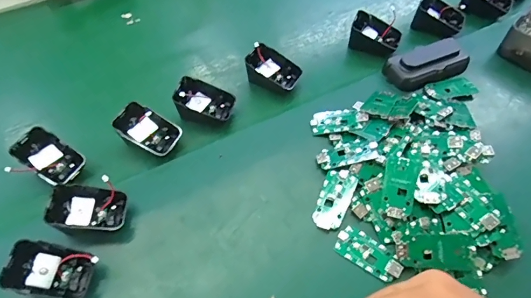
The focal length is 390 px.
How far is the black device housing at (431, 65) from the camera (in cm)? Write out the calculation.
Endpoints: (386, 79), (464, 51)
Physical size ≈ 10.5 cm
Size in the image = sqrt((464 - 386)^2 + (79 - 51)^2) = 83 px
Distance from the camera = focal length * physical size / size in the image = 390 * 10.5 / 83 = 49.3 cm
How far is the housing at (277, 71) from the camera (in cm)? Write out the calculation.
Endpoints: (245, 57), (295, 85)
Physical size ≈ 7.3 cm
Size in the image = sqrt((295 - 245)^2 + (85 - 57)^2) = 57 px
Distance from the camera = focal length * physical size / size in the image = 390 * 7.3 / 57 = 49.9 cm
